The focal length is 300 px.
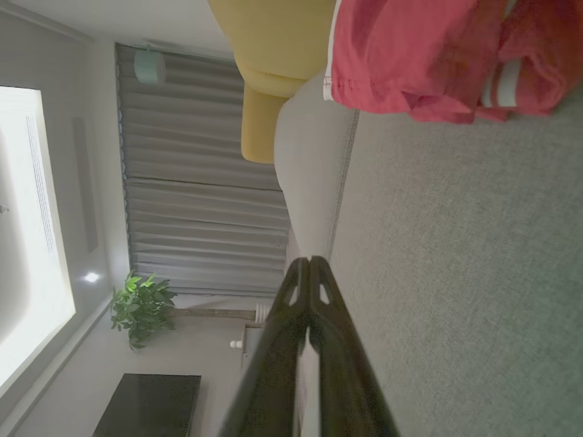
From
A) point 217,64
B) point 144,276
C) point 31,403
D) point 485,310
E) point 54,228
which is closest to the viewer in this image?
point 485,310

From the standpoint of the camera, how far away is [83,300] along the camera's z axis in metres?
3.462

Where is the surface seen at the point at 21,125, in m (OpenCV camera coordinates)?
(-2.146, -0.737, 2.461)

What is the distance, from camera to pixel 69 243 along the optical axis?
3.169m

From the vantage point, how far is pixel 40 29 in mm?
2528

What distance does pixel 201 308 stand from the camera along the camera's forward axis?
3798mm

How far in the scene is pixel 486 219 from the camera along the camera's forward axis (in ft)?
0.479

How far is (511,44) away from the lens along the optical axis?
104 millimetres

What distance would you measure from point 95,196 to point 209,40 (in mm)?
2253

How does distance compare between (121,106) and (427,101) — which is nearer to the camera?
(427,101)

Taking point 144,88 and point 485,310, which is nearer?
point 485,310

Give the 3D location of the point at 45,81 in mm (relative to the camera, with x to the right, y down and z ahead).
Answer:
(-2097, -1167, 2660)

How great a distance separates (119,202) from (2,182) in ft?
4.398

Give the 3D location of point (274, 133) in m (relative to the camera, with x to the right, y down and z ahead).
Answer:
(-0.152, -0.763, 2.777)

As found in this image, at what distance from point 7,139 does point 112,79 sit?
128.9 cm

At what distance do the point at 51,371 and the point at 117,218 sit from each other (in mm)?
1753

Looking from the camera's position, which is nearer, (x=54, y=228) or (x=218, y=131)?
(x=54, y=228)

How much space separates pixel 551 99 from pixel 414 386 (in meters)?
0.172

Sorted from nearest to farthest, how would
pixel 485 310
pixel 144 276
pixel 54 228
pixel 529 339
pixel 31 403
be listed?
pixel 529 339 < pixel 485 310 < pixel 31 403 < pixel 54 228 < pixel 144 276

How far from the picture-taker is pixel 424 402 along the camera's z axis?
0.171 m

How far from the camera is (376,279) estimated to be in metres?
0.251

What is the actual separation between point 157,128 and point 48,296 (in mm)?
2057

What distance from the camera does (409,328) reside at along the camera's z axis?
19.5 cm
